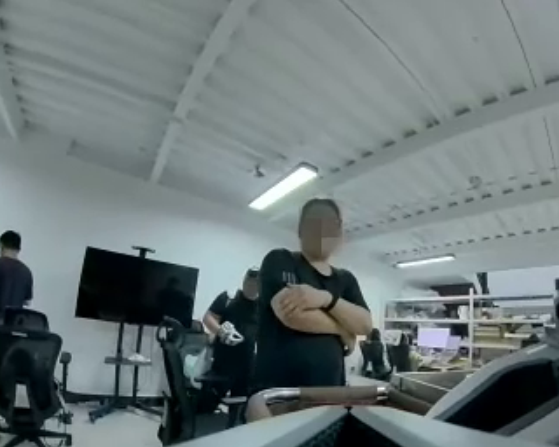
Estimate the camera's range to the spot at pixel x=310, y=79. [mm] 2282 mm.
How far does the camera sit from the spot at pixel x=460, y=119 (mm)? 2141 mm.
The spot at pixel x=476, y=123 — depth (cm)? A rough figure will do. 200 cm.
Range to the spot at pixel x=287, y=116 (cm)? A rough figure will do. 271 cm.
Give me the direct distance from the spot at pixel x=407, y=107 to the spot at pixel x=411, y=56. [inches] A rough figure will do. 21 in.
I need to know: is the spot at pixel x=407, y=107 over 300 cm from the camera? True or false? False.
